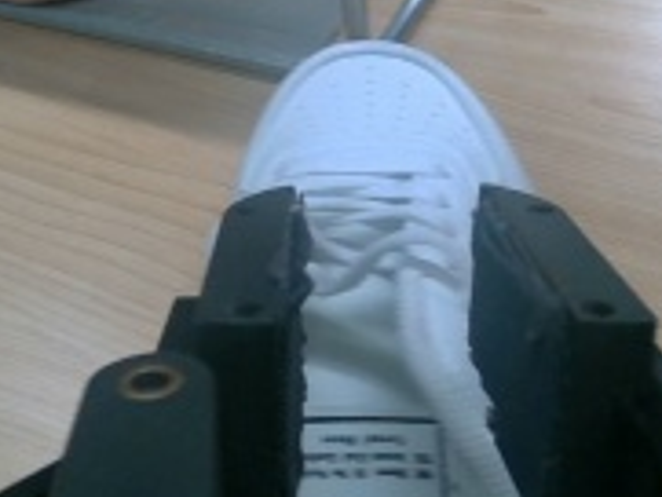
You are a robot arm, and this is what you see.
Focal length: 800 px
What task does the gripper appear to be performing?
The gripper appears to be positioned to grasp or handle a shoe.
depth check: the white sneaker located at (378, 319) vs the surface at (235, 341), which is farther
The white sneaker located at (378, 319).
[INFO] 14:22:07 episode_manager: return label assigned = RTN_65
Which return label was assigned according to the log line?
The assigned return label was RTN_65.
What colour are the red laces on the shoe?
The laces are white, not red.
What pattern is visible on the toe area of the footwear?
Small perforated dots.
